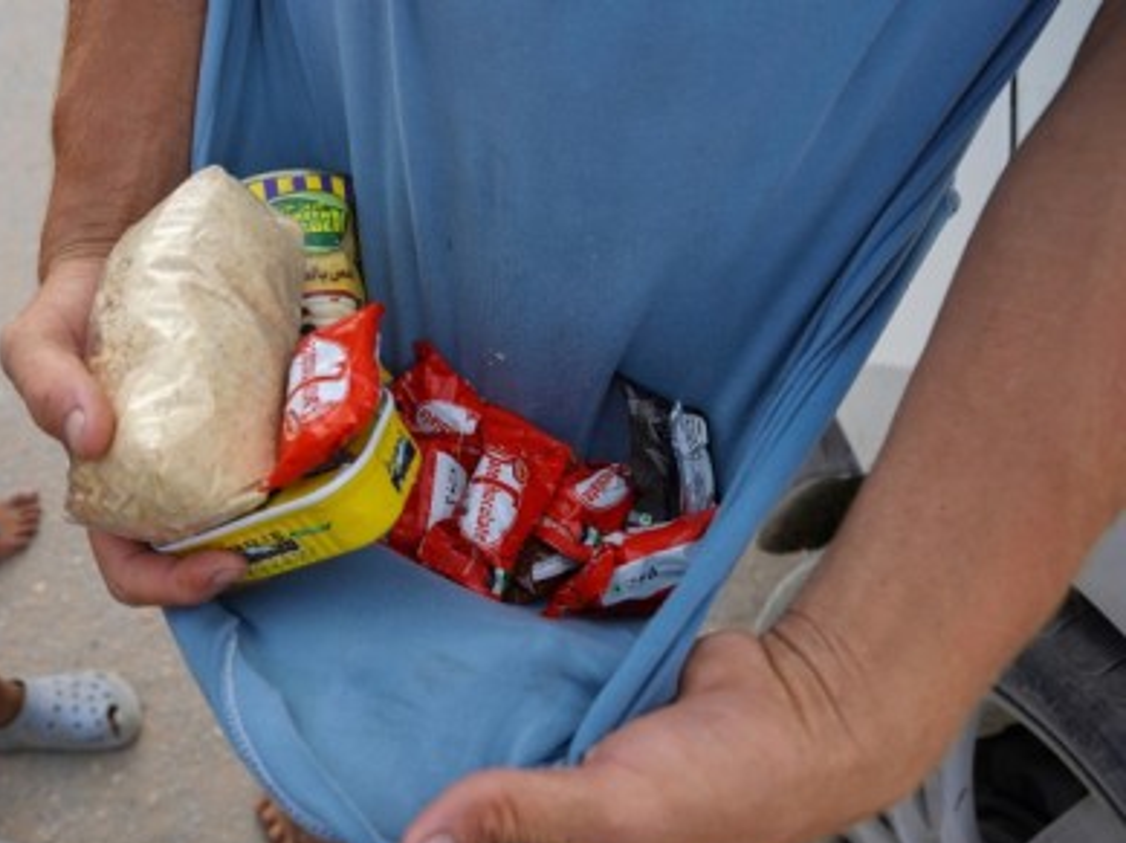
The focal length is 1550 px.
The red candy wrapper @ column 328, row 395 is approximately 0.05 m in width.
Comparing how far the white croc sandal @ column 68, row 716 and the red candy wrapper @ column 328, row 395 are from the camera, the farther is the white croc sandal.
